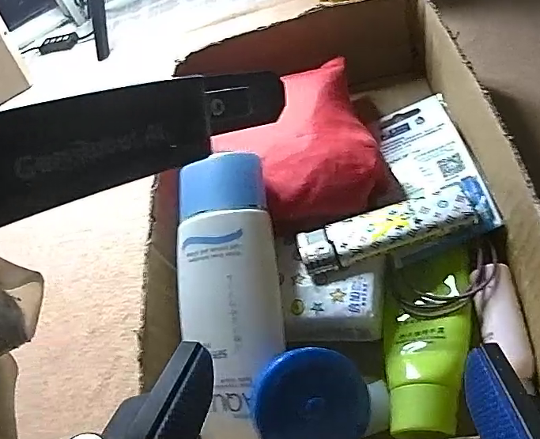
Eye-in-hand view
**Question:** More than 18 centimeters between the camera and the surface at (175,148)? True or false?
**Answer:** False.

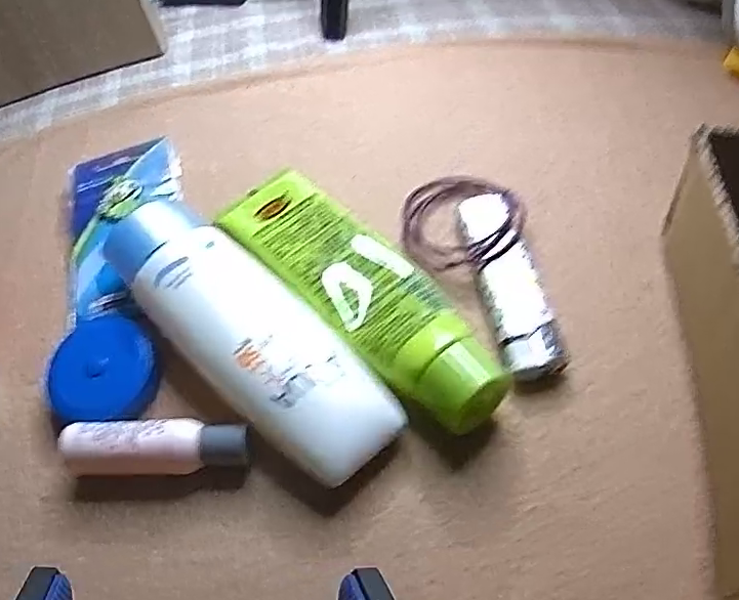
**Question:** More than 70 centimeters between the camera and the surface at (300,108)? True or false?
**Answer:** False.

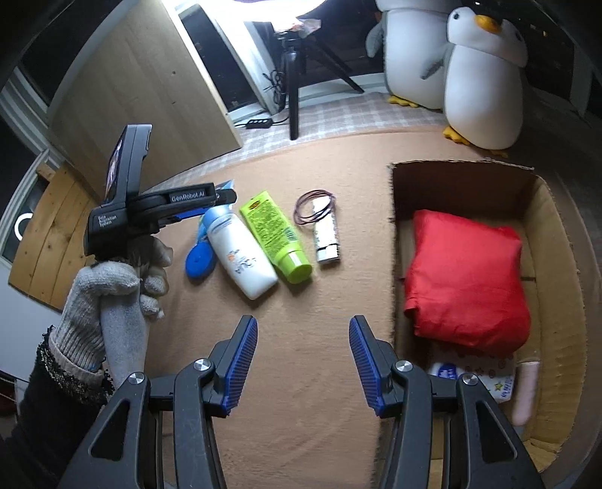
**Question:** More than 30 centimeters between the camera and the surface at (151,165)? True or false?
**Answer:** True.

